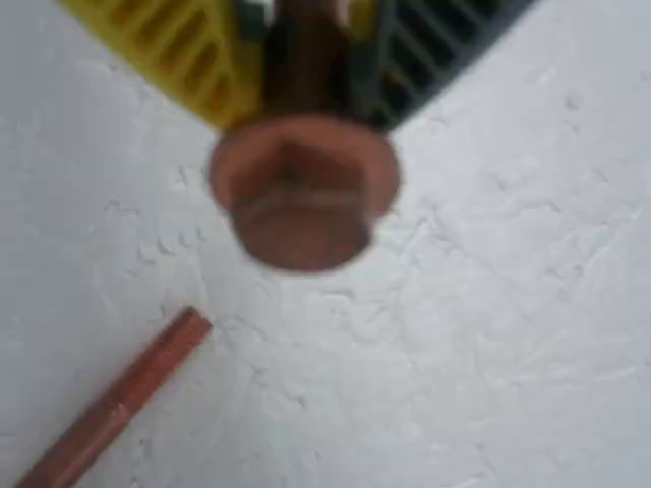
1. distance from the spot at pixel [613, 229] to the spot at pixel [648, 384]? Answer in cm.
Approx. 7.1 centimetres
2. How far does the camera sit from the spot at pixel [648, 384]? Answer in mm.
Approx. 207 millimetres
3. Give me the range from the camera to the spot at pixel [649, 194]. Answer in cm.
Approx. 21.2 centimetres
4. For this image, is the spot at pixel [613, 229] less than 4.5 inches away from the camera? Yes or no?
No
